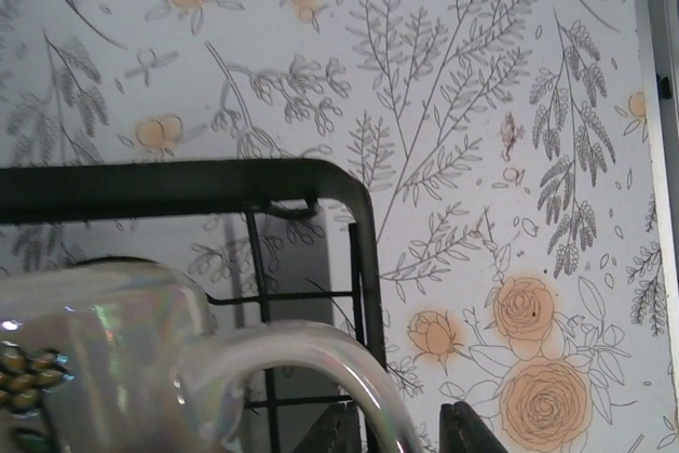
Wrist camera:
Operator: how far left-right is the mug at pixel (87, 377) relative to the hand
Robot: left: 5.4 centimeters
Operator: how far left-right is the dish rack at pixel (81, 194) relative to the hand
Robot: left: 8.9 centimeters
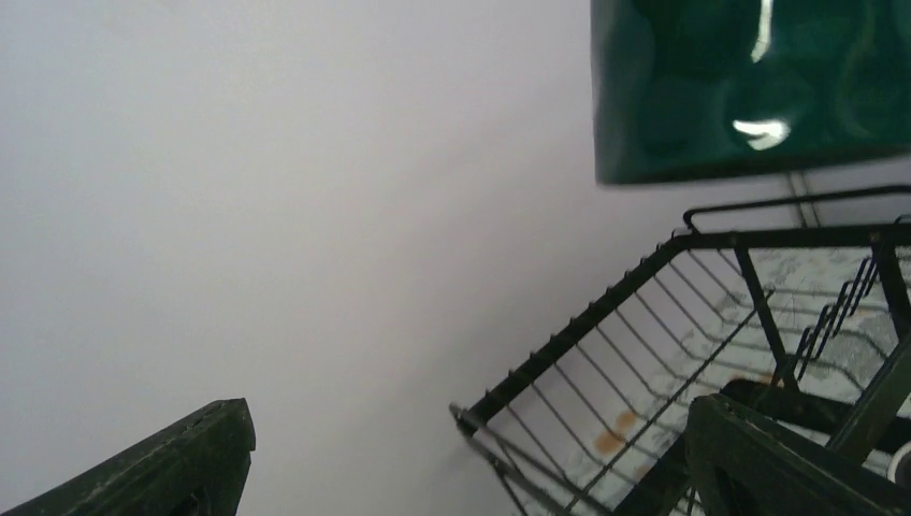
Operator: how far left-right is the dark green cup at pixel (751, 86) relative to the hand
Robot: right: 7.1 centimeters
